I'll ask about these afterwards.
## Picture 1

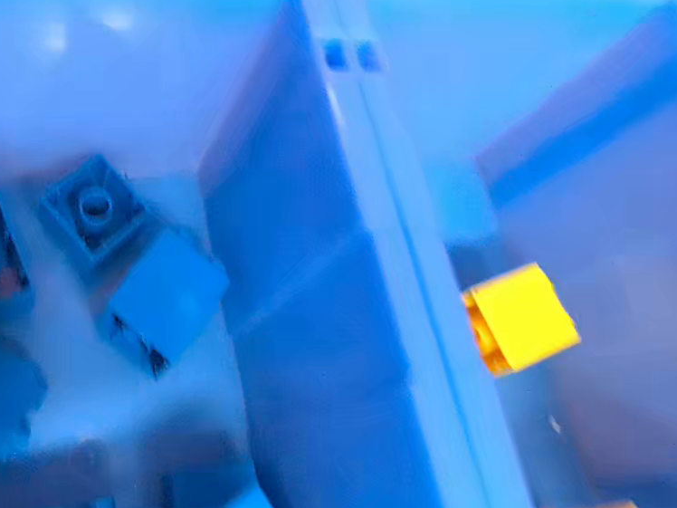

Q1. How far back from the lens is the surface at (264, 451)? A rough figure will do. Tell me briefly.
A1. 0.23 m or so.

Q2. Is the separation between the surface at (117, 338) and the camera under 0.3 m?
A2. yes

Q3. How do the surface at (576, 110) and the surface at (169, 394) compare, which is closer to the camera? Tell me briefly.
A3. the surface at (169, 394)

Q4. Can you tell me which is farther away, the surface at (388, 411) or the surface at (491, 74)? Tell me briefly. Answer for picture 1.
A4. It would be the surface at (491, 74).

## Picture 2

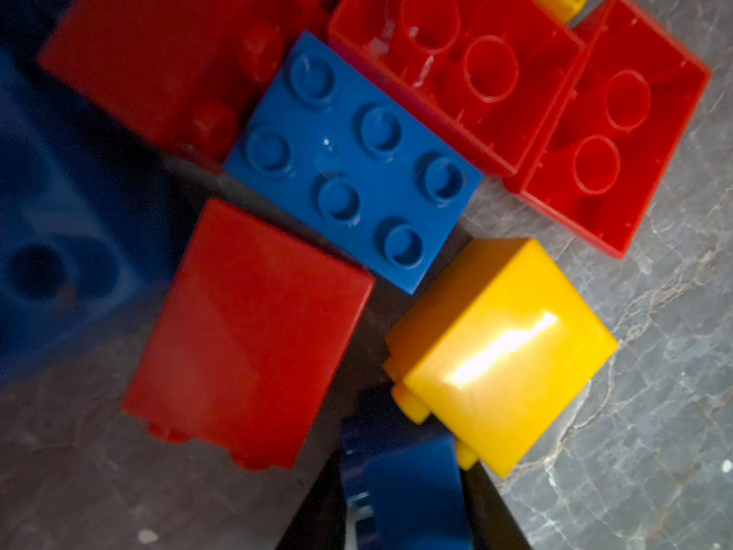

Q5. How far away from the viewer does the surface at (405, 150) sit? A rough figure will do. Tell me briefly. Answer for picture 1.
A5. Maybe 0.18 m.

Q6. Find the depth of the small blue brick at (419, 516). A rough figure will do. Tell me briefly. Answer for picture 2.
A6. The small blue brick at (419, 516) sits about 0.07 m away.

